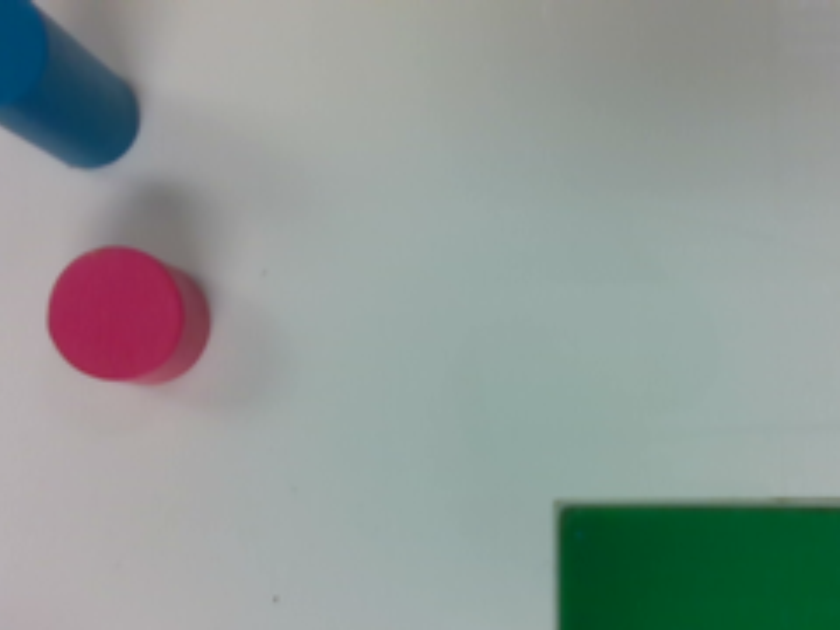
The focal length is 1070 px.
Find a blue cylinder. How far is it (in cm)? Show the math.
Location: (36, 82)
Endpoints: (7, 125), (76, 42)
Apparent size = √((76 - 7)² + (125 - 42)²) = 108 px
Physical size ≈ 2.6 cm
Depth = focal length × physical size / apparent size = 1070 × 2.6 / 108 = 25.8 cm
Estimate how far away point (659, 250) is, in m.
0.31
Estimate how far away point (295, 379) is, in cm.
30.5
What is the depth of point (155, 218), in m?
0.30
